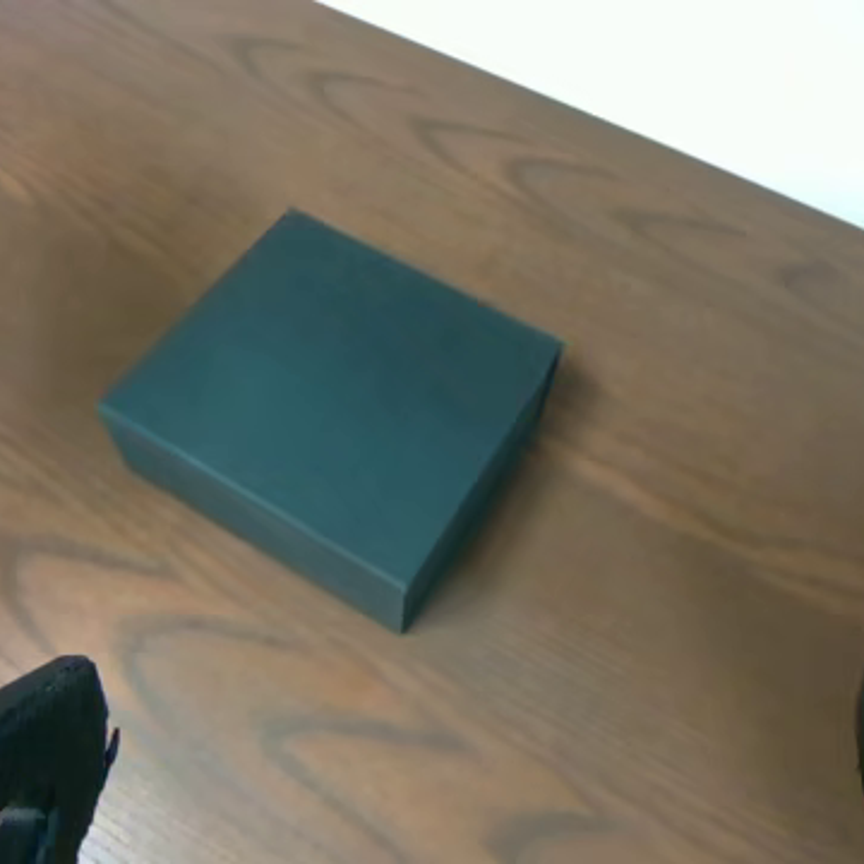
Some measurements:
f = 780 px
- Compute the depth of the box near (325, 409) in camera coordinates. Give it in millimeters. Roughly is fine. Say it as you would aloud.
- four hundred thirty-one millimetres
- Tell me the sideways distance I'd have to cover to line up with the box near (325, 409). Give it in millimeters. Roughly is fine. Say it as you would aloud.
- left by eighty-three millimetres
